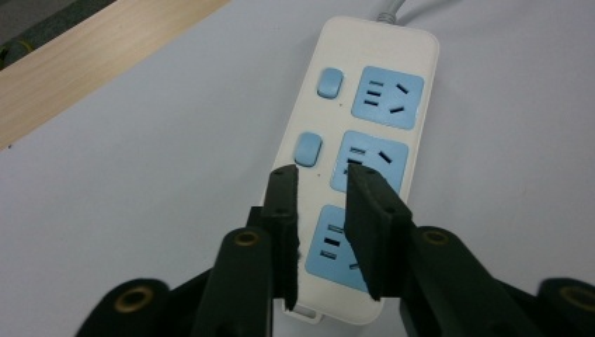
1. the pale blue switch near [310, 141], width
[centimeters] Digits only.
1.2
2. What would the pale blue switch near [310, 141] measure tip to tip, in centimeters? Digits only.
1.8
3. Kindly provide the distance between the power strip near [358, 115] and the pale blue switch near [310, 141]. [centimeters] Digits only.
3.0
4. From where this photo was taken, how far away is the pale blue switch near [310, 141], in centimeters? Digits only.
16.4
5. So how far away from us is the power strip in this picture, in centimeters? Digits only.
16.7
